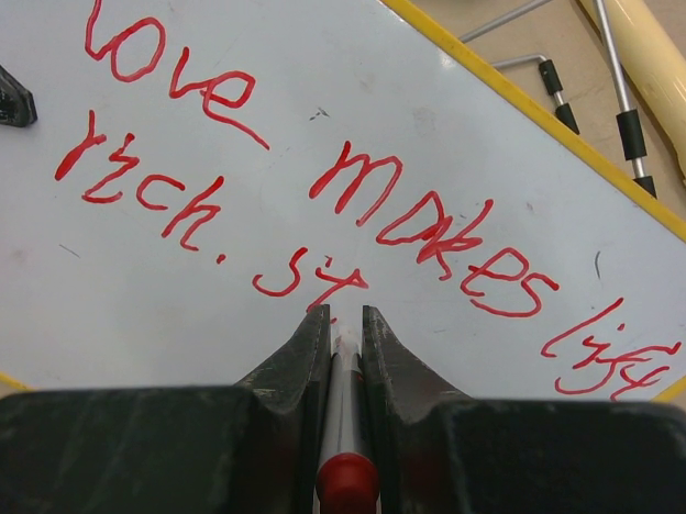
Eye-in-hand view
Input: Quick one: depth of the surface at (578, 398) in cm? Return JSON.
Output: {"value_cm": 21.2}
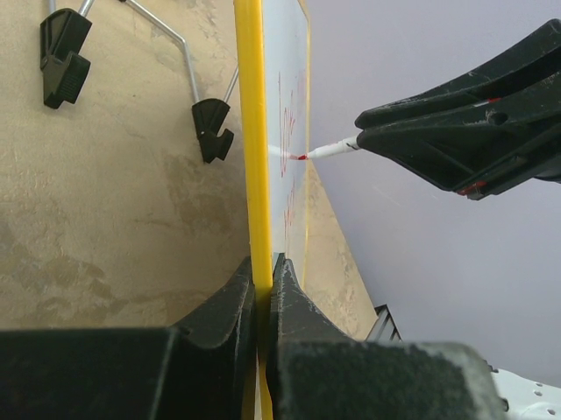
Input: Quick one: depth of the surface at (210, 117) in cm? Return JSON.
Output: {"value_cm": 35.5}
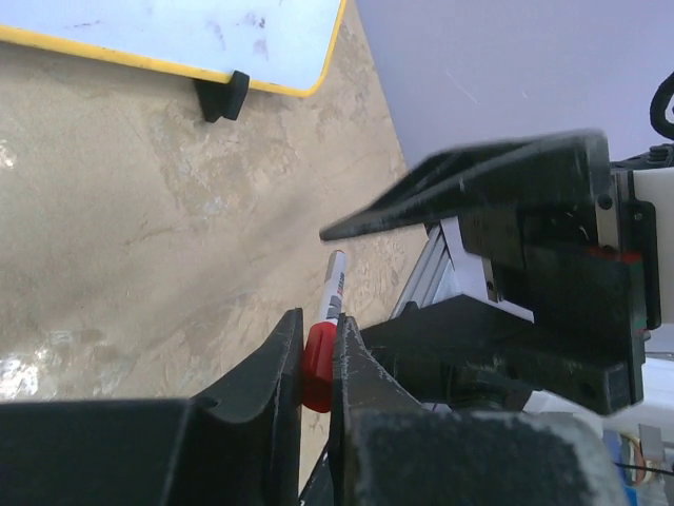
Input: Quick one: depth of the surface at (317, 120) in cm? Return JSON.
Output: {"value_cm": 40.9}
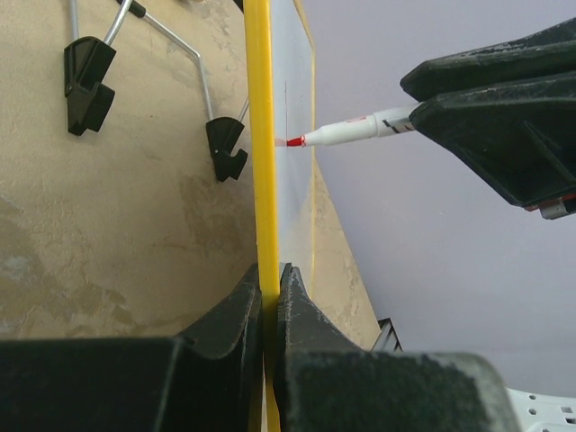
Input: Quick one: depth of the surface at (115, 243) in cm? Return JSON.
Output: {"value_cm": 23.8}
